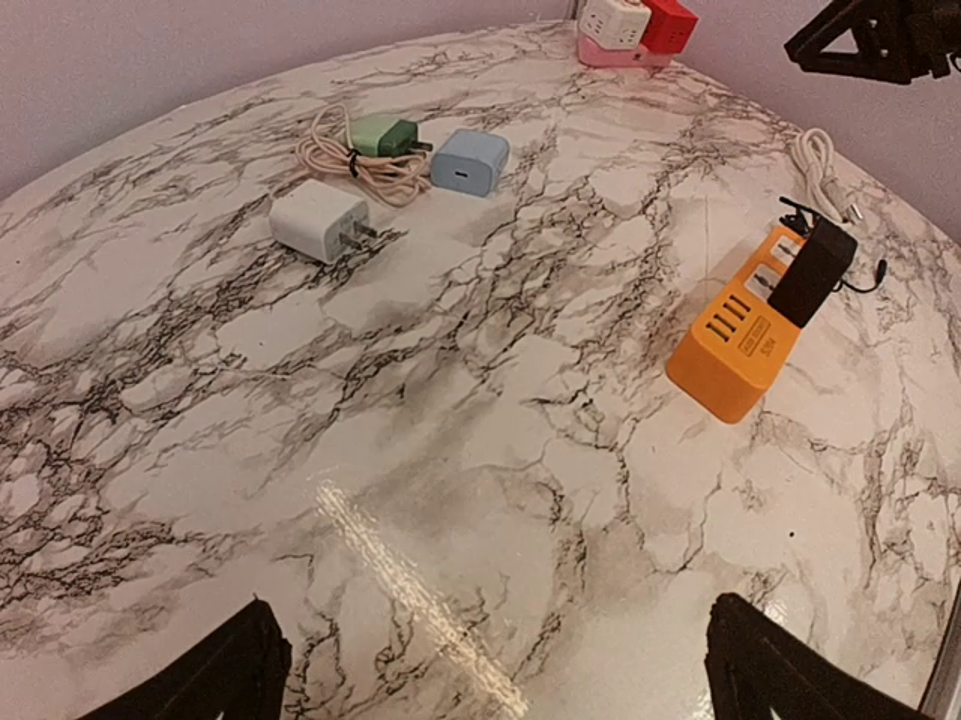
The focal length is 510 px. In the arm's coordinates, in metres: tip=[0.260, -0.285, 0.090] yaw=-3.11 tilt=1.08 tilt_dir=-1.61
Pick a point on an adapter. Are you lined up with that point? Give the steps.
Adapter: at (319, 221)
Spot straight below the gripper: (467, 663)
Offset right in the picture ≈ -0.084 m
Offset up in the picture ≈ 0.203 m
Picture right, in the arm's axes = (cos(yaw), sin(yaw)) = (cos(-3.11), sin(-3.11)) = (-1.000, -0.032)
Picture up, in the arm's axes = (-sin(yaw), cos(yaw)) = (0.032, -1.000)
Move = offset right × picture right + offset up × picture up = -0.084 × (-1.000, -0.032) + 0.203 × (0.032, -1.000) = (0.090, -0.200) m
Goal = tip + move = (0.260, -0.285) + (0.090, -0.200) = (0.350, -0.485) m
Length of the move = √(0.090² + (-0.200)²) = 0.219 m
Lined up (within 0.02 m)? 0.219 ≥ 0.02, so no
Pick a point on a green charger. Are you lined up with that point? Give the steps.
Green charger: at (379, 135)
Spot straight below the gripper: (467, 663)
Offset right in the picture ≈ -0.066 m
Offset up in the picture ≈ 0.301 m
Picture right, in the arm's axes = (cos(yaw), sin(yaw)) = (cos(-3.11), sin(-3.11)) = (-1.000, -0.032)
Picture up, in the arm's axes = (-sin(yaw), cos(yaw)) = (0.032, -1.000)
Move = offset right × picture right + offset up × picture up = -0.066 × (-1.000, -0.032) + 0.301 × (0.032, -1.000) = (0.076, -0.299) m
Goal = tip + move = (0.260, -0.285) + (0.076, -0.299) = (0.336, -0.584) m
Length of the move = √(0.076² + (-0.299)²) = 0.309 m
Lined up (within 0.02 m)? 0.309 ≥ 0.02, so no
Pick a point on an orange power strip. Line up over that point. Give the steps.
Orange power strip: at (732, 353)
Spot straight below the gripper: (467, 663)
Offset right in the picture ≈ 0.120 m
Offset up in the picture ≈ 0.123 m
Picture right, in the arm's axes = (cos(yaw), sin(yaw)) = (cos(-3.11), sin(-3.11)) = (-1.000, -0.032)
Picture up, in the arm's axes = (-sin(yaw), cos(yaw)) = (0.032, -1.000)
Move = offset right × picture right + offset up × picture up = 0.120 × (-1.000, -0.032) + 0.123 × (0.032, -1.000) = (-0.116, -0.127) m
Goal = tip + move = (0.260, -0.285) + (-0.116, -0.127) = (0.144, -0.412) m
Length of the move = √((-0.116)² + (-0.127)²) = 0.172 m
Lined up already (within 0.02 m)? 0.172 ≥ 0.02, so no
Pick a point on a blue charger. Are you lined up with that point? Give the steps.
Blue charger: at (469, 164)
Spot straight below the gripper: (467, 663)
Offset right in the picture ≈ -0.004 m
Offset up in the picture ≈ 0.275 m
Picture right, in the arm's axes = (cos(yaw), sin(yaw)) = (cos(-3.11), sin(-3.11)) = (-1.000, -0.032)
Picture up, in the arm's axes = (-sin(yaw), cos(yaw)) = (0.032, -1.000)
Move = offset right × picture right + offset up × picture up = -0.004 × (-1.000, -0.032) + 0.275 × (0.032, -1.000) = (0.013, -0.275) m
Goal = tip + move = (0.260, -0.285) + (0.013, -0.275) = (0.273, -0.560) m
Length of the move = √(0.013² + (-0.275)²) = 0.275 m
Lined up (within 0.02 m)? 0.275 ≥ 0.02, so no
